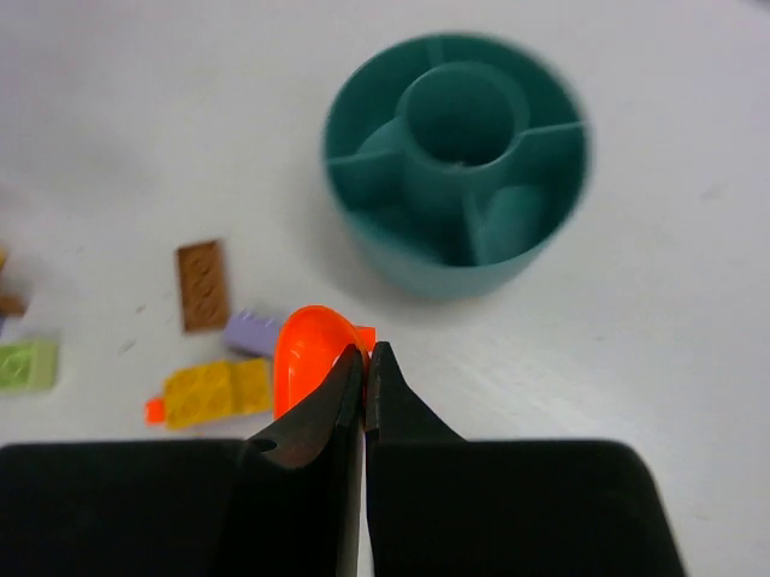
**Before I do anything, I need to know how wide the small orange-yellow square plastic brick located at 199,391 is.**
31 mm wide.

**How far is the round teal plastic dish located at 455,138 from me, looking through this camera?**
The round teal plastic dish located at 455,138 sits about 301 mm away.

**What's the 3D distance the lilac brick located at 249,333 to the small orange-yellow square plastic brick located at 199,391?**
Approximately 49 mm.

